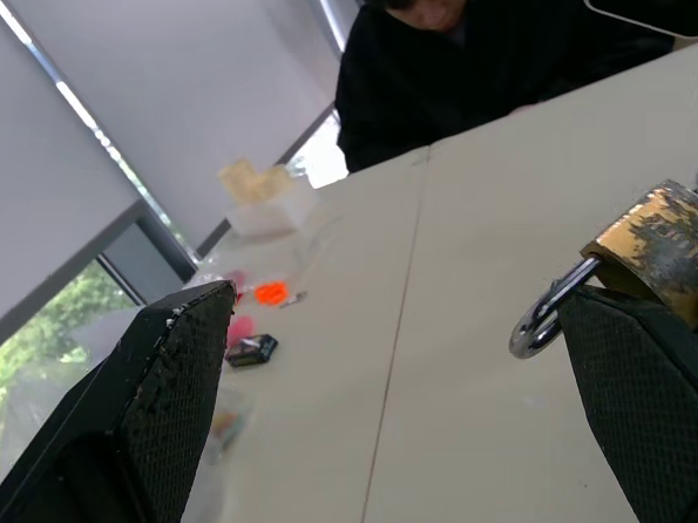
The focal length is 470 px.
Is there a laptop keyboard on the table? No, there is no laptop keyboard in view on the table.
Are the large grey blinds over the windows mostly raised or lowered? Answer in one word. Lowered
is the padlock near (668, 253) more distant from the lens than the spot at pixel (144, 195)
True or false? false
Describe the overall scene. A worn, brass-coloured padlock rests near the right gripper finger above a pale tabletop, in a tilted view. Clear plastic and small items, including an orange one, lie along the table's left side. A person in dark clothing is at the far side, and there are windows with grey blinds on the left.
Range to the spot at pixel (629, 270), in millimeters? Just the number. 88
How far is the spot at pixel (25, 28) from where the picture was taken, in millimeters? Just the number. 790
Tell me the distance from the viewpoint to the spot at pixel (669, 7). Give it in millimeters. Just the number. 149
